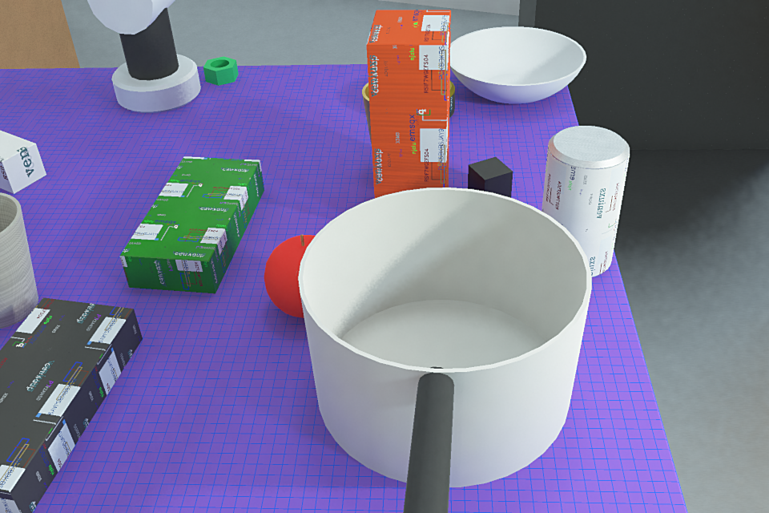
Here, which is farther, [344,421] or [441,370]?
[344,421]

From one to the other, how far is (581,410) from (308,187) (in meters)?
0.386

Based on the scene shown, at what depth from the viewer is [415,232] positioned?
0.666 metres

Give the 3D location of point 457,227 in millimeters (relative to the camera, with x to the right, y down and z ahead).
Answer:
(59, -24, 663)

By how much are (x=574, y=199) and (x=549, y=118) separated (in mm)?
311

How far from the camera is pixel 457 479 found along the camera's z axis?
0.557m

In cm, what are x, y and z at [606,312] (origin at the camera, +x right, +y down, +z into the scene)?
(18.8, 4.7, 69.6)

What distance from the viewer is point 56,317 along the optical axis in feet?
2.175

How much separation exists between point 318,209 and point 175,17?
9.692 ft

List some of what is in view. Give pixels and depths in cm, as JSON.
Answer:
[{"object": "can", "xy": [587, 188], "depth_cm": 66.7}, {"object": "box", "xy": [409, 98], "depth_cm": 70.8}]

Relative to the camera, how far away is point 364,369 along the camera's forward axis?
0.511 m

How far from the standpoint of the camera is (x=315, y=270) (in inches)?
23.82

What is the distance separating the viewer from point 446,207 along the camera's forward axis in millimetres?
654

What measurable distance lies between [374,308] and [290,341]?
76mm

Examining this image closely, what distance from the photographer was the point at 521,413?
530mm

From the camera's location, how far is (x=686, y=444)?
1630mm

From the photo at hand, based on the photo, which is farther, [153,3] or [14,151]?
[153,3]
